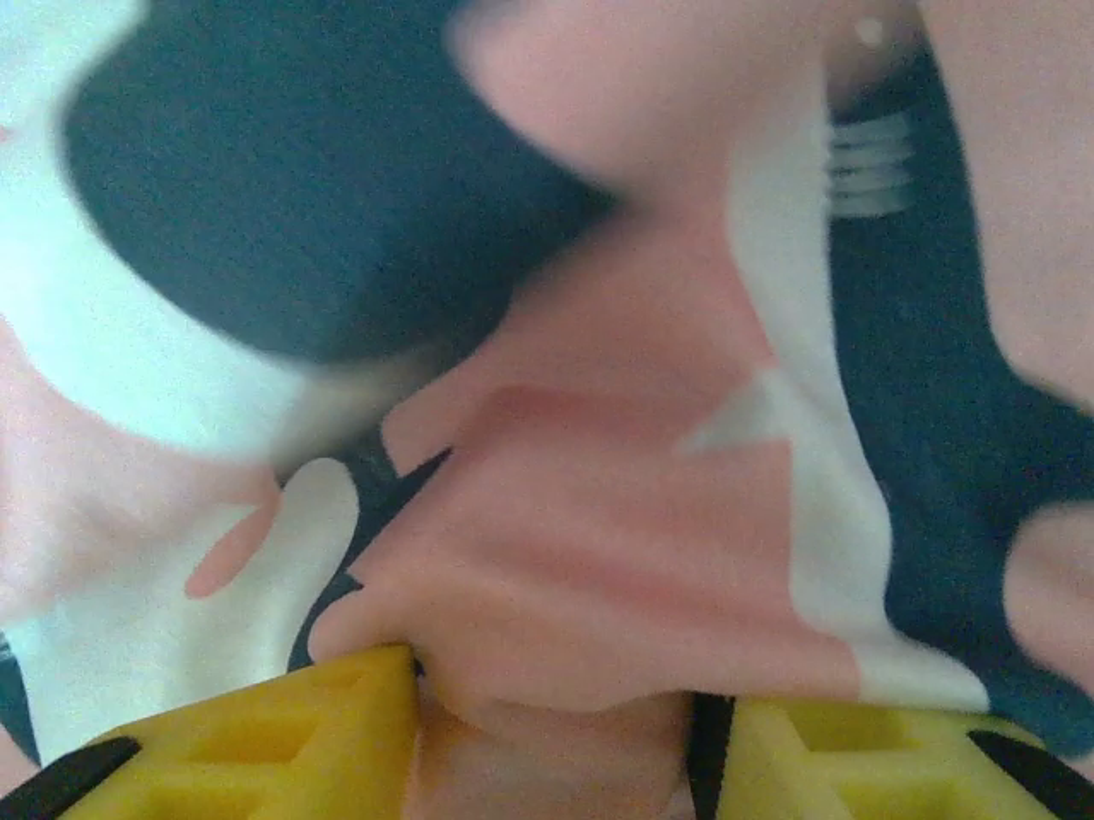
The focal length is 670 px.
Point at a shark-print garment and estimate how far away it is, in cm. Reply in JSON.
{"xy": [746, 383], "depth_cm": 7.9}
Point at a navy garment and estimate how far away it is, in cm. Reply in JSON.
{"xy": [294, 166], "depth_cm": 8.9}
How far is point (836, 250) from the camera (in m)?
0.080
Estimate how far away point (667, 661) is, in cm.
7.5
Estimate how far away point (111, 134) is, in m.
0.092
